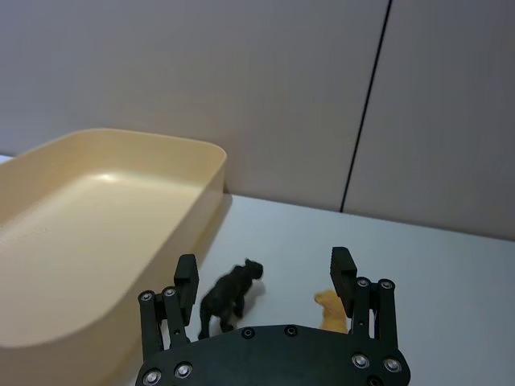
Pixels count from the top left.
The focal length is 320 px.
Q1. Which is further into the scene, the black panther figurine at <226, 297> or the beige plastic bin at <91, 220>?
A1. beige plastic bin

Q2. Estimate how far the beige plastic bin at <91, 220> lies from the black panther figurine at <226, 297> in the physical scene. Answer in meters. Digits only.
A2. 0.257

